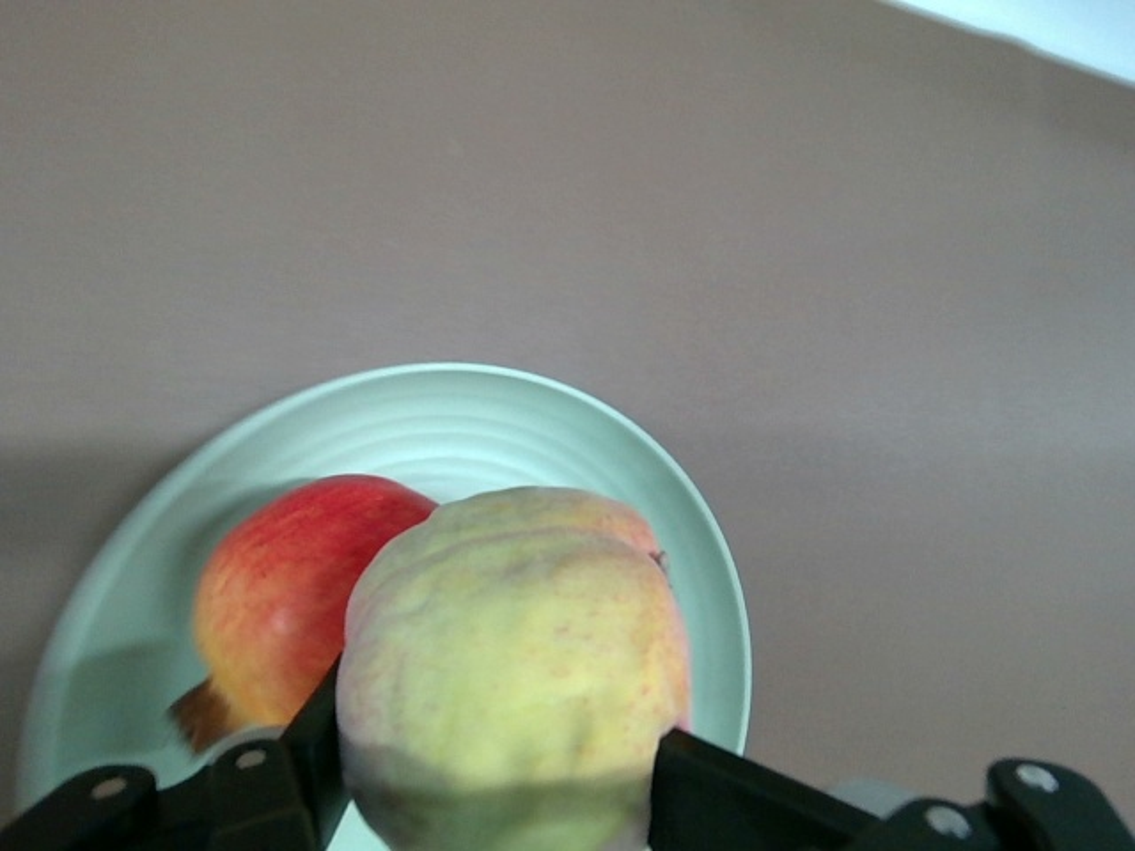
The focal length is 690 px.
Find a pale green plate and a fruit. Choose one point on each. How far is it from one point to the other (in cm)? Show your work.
Pale green plate: pixel (454, 429), depth ≈ 24.5 cm
Fruit: pixel (515, 683), depth ≈ 11.1 cm
Difference in the image plane ≈ 5.2 cm
Depth difference = 24.5 − 11.1 = 13.4 cm
Distance = √(difference in the image plane² + depth difference²) = √(5.2² + 13.4²) = 14.4 cm
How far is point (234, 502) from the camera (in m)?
0.210
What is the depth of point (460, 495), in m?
0.247
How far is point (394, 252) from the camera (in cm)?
25.0
